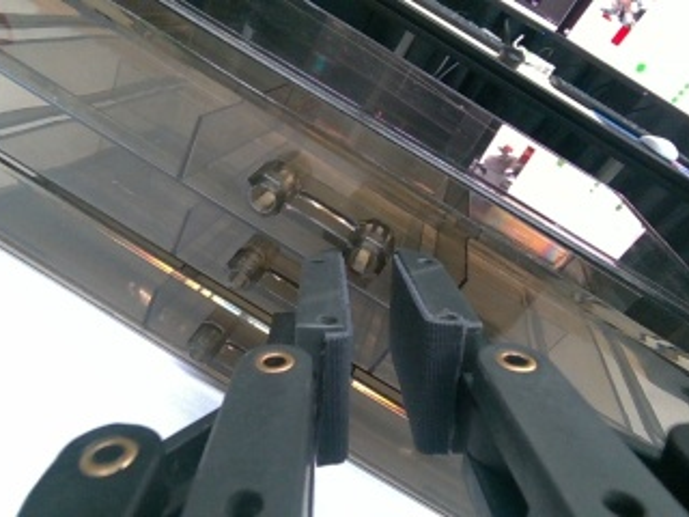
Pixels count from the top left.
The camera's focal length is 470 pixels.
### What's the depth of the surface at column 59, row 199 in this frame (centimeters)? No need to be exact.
14 cm

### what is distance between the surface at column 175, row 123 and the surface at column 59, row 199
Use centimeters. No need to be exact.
5 cm

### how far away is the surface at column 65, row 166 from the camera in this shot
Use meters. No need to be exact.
0.14 m

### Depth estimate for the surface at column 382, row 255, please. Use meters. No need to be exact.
0.11 m

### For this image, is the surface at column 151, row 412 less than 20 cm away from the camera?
yes

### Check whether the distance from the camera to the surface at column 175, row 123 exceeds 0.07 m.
yes

